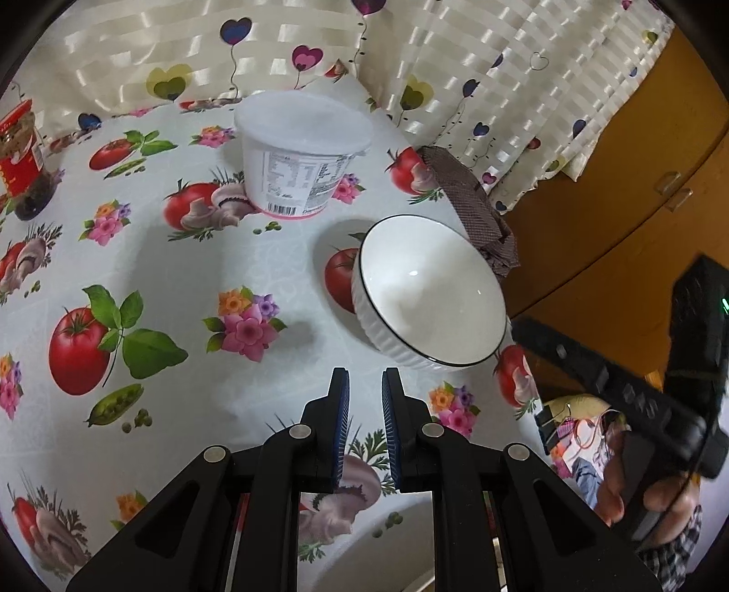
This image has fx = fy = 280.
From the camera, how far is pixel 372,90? 35.6 cm, roughly.
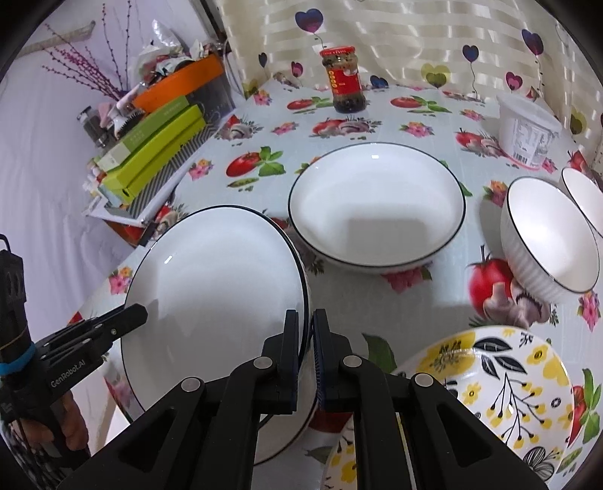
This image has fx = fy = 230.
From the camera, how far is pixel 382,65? 37.7 cm, roughly.
